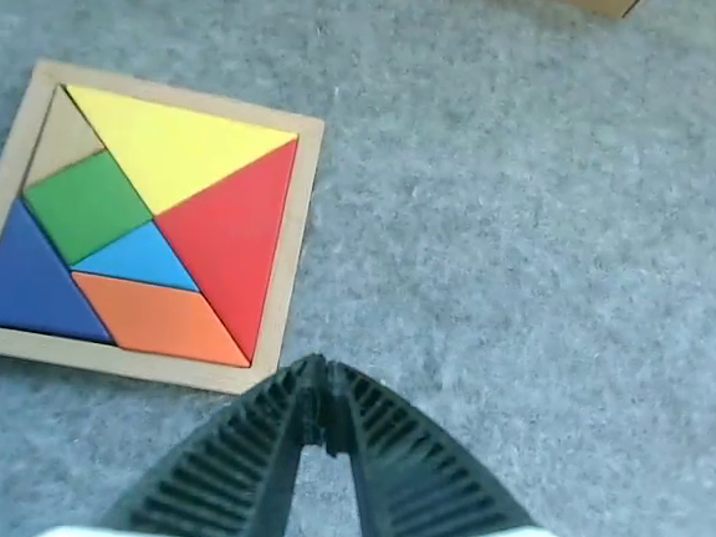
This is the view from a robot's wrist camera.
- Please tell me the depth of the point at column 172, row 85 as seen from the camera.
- About 24.8 centimetres.
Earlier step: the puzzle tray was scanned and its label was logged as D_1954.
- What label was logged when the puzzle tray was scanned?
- The label logged for the puzzle tray was D_1954.
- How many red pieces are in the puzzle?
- Just one
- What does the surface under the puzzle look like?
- It is a mottled grey, fuzzy surface that looks like felt.
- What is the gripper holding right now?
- The gripper isn't holding anything.
